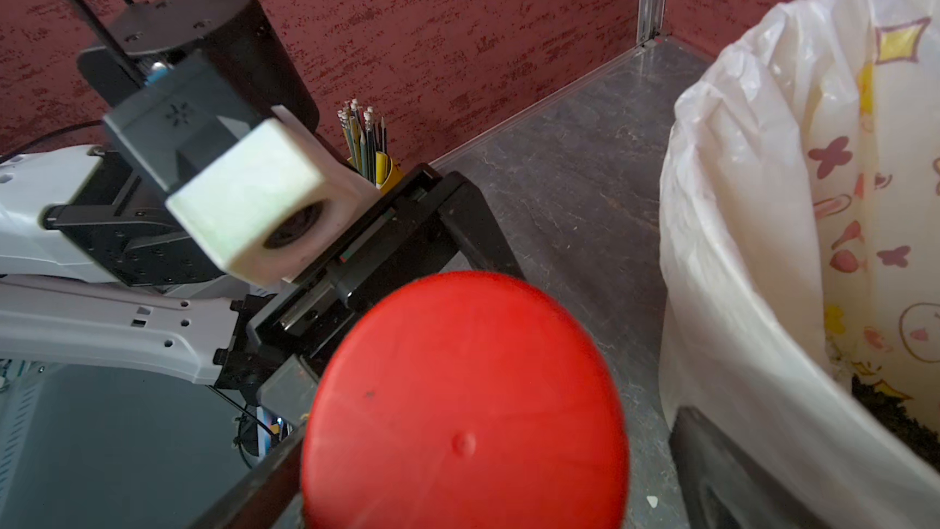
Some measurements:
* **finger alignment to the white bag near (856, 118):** 19.9 centimeters to the right, 4.7 centimeters up.
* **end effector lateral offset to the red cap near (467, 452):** 0.6 centimeters to the left.
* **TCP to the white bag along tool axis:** 14.8 centimeters.
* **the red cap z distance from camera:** 6.7 centimeters.
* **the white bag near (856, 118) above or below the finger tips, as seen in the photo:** Above.
